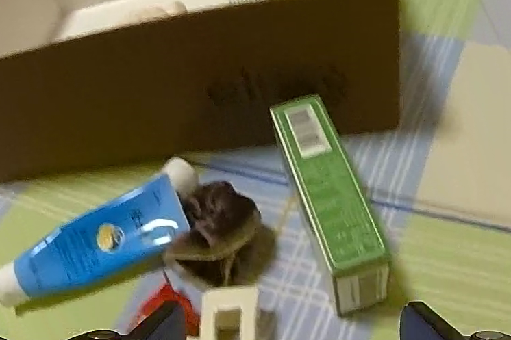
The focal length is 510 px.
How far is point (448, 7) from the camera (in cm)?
42.7
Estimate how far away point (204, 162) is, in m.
0.36
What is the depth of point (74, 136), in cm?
34.3
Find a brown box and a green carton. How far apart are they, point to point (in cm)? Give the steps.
Brown box: at (41, 81), depth ≈ 29.8 cm
Green carton: at (349, 239), depth ≈ 24.3 cm
Difference across the image ≈ 21.1 cm
Depth difference = 29.8 - 24.3 = 5.5 cm
Total distance = sqrt(difference across the image^2 + depth difference^2) = sqrt(21.1^2 + 5.5^2) = 21.8 cm
